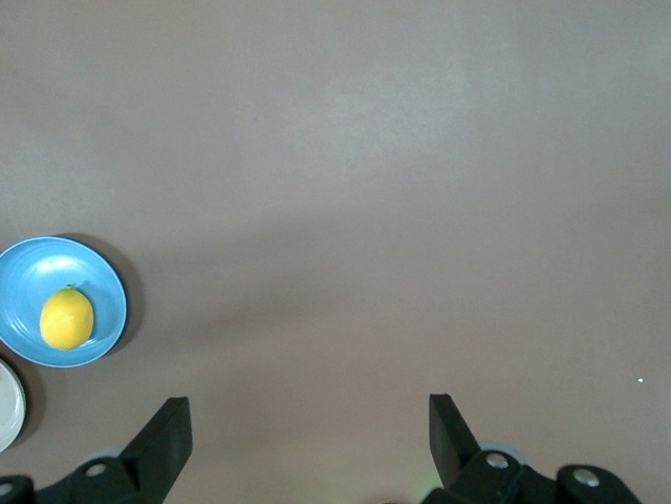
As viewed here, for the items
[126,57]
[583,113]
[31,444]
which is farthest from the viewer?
[31,444]

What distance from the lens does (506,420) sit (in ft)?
2.221

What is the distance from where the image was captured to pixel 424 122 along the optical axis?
57.8cm

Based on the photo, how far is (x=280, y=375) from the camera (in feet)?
2.119

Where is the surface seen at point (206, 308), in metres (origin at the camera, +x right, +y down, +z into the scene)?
(-0.202, 0.083, 0.620)

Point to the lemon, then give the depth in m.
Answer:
[66, 318], 0.550 m

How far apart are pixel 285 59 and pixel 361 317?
1.278 feet

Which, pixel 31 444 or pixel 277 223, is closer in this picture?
pixel 277 223

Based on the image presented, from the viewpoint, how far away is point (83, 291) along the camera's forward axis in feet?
1.959

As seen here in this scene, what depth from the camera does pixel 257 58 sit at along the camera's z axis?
55.4cm

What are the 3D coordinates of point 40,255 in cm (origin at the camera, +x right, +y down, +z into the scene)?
(-43.2, 0.3, 58.2)

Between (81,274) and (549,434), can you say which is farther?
(549,434)

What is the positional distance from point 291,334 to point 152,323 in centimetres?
21.5

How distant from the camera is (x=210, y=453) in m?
0.668

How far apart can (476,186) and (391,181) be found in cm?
12.7

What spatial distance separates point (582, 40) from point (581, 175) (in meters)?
0.188

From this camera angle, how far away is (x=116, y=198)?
584mm

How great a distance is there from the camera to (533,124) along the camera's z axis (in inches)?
23.02
